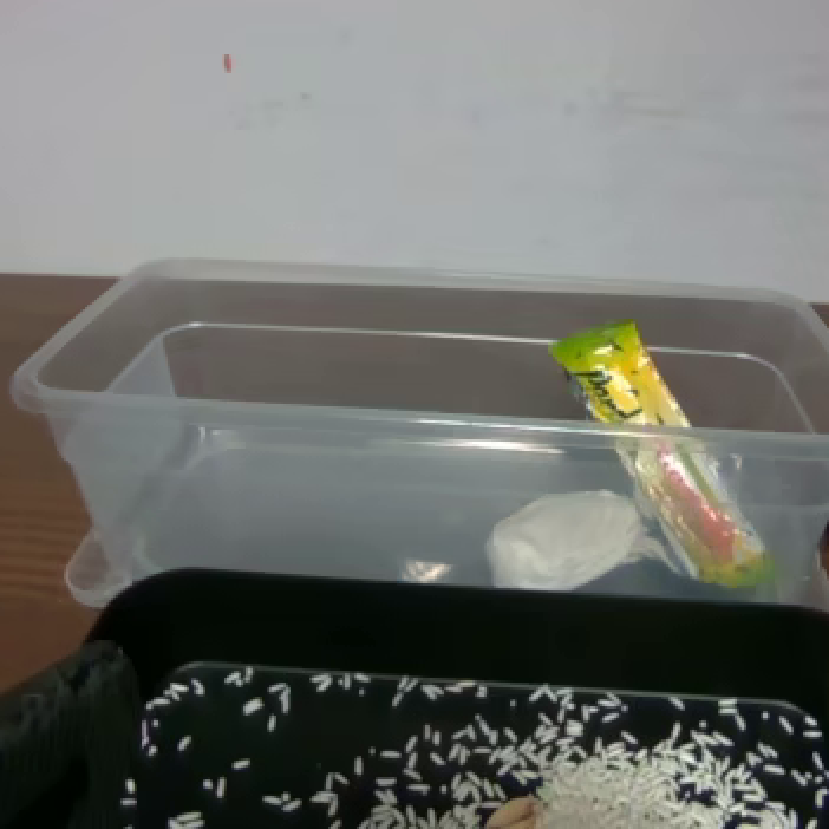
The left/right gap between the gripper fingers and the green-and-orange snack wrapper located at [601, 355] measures 5.5 centimetres to the right.
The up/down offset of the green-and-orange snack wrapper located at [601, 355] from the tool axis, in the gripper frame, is 5.8 centimetres down.
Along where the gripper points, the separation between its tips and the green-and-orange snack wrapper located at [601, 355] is 24.6 centimetres.
